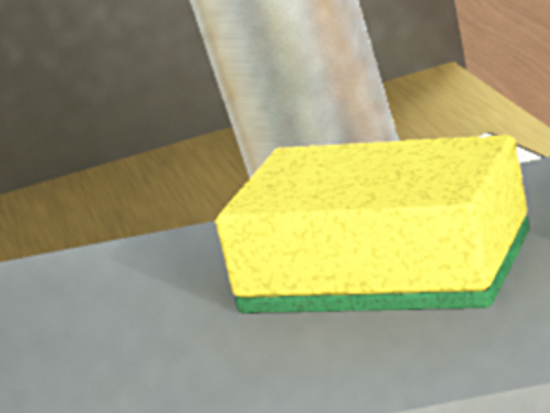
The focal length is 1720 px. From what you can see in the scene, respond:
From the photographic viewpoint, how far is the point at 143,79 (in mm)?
1497

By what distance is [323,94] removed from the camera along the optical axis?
776mm

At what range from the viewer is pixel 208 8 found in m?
0.767

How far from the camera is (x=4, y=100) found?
4.823ft

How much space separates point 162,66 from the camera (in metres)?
1.497

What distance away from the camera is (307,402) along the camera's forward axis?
52.7 cm

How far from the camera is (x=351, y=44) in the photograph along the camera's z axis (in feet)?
2.549

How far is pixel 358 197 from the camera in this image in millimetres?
569
